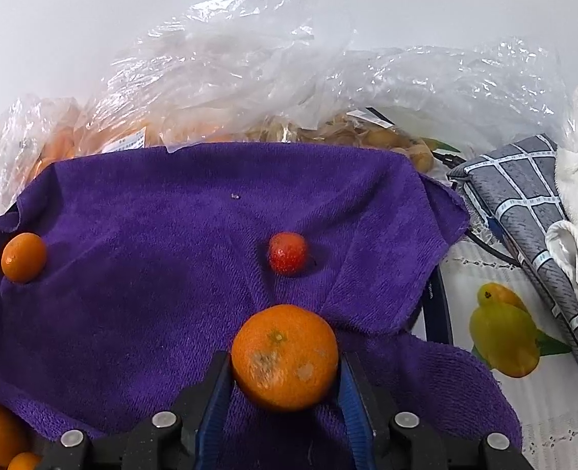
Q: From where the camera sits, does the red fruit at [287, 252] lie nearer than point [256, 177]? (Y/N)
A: Y
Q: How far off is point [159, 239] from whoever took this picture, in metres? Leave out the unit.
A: 0.196
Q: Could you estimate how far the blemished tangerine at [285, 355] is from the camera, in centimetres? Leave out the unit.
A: 9.7
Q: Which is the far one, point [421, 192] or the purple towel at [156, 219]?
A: purple towel at [156, 219]
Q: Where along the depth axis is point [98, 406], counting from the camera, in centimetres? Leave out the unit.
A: 11.1
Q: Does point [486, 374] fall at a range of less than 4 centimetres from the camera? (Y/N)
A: N
